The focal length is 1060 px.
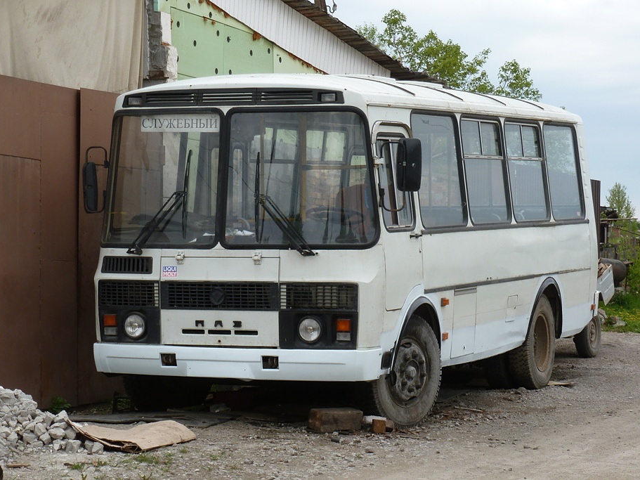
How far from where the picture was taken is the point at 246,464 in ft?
23.2

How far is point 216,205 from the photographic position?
8235mm

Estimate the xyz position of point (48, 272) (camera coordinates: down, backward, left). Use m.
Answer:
(0.29, -9.72, 2.48)

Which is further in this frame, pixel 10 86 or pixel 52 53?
pixel 52 53

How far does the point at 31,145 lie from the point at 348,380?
376 centimetres

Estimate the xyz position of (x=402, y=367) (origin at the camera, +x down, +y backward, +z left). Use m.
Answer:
(1.05, -8.73, -0.68)

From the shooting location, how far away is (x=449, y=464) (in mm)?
7358

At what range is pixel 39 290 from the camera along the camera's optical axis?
9.64m

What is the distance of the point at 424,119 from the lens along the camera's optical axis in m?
9.24

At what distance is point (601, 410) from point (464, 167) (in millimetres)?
2631

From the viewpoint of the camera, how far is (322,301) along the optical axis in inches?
315

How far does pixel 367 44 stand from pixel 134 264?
9.50 m

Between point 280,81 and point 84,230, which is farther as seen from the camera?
point 84,230

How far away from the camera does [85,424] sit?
7.96 metres

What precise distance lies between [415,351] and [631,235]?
23.0 m

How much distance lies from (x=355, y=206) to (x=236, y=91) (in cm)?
133

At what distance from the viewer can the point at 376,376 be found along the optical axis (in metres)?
8.05

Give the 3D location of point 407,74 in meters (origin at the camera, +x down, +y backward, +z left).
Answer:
(-2.85, -18.25, -1.51)

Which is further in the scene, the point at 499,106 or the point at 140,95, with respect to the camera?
the point at 499,106

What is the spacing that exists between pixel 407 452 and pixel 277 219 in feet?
6.52

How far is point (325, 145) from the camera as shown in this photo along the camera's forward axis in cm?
812
